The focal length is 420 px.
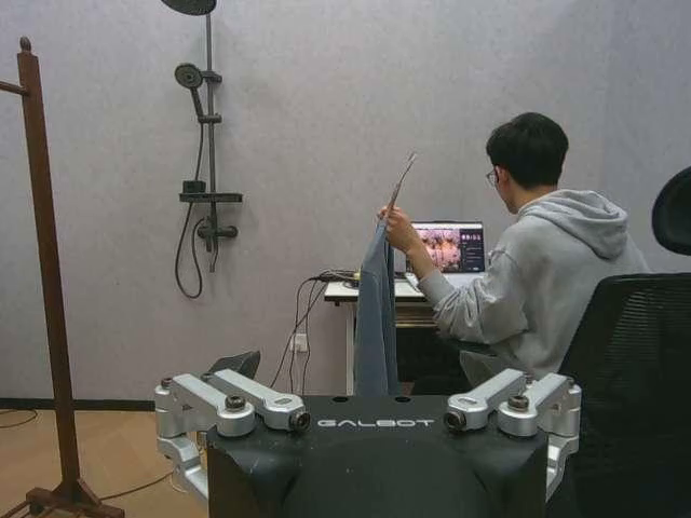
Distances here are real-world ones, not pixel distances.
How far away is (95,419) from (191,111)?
160.0cm

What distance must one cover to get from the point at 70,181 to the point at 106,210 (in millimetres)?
227

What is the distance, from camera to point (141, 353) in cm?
215.9

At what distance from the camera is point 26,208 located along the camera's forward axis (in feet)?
6.862

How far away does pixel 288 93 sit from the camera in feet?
6.402

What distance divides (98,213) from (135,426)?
1061mm

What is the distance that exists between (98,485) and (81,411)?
27.90 inches

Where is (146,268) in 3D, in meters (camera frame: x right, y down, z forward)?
(-0.971, 0.029, 2.097)

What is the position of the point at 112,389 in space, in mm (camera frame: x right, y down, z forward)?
(-1194, 661, 2194)

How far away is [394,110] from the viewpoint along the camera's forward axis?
1.937 meters

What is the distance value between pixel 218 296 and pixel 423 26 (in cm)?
157.5

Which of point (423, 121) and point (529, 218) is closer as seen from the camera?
point (529, 218)

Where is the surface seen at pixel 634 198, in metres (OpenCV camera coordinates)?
(1.174, -0.259, 1.699)

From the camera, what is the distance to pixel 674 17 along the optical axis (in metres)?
1.498

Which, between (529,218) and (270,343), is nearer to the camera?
(529,218)

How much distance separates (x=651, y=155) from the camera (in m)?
1.598

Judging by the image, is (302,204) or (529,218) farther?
(302,204)

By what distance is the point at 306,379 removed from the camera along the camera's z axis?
2122 millimetres

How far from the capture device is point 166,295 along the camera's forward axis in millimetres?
2110

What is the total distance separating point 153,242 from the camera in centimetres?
207.7

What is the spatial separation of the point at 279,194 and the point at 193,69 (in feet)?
2.079
